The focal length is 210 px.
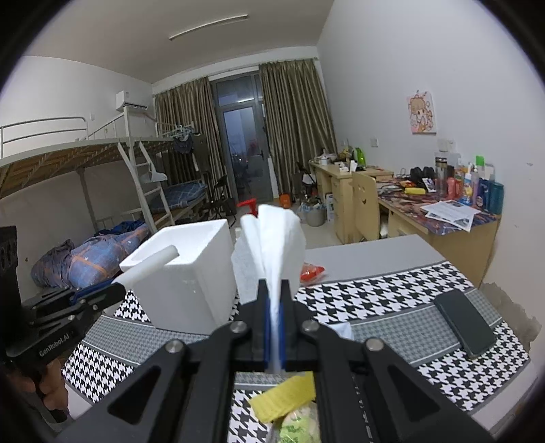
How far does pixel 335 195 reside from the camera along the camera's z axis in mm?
2003

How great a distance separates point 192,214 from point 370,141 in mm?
2830

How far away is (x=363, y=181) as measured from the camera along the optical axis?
108.5cm

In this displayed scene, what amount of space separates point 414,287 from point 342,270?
0.582 feet

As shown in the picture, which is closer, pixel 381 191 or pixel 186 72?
pixel 381 191

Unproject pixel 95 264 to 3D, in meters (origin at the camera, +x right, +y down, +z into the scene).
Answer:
(-1.162, 0.215, 0.989)

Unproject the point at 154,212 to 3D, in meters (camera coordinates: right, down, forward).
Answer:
(-1.834, -0.305, 2.853)

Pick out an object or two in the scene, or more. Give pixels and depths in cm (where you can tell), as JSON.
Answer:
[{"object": "white metal bunk bed", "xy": [85, 159]}, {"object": "air conditioner", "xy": [131, 101], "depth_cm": 252.3}, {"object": "strip light", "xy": [223, 21]}]

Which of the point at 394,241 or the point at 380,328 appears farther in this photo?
the point at 394,241

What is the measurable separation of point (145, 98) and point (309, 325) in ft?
15.299

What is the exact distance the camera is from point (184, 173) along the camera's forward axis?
372.6 centimetres

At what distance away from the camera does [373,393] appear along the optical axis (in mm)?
44

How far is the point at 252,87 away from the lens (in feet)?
10.770

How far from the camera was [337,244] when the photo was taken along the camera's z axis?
2.142m

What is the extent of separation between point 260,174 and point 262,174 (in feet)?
0.093

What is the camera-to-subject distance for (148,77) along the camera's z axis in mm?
2673

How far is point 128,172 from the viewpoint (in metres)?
2.642

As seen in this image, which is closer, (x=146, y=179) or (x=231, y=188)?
(x=146, y=179)
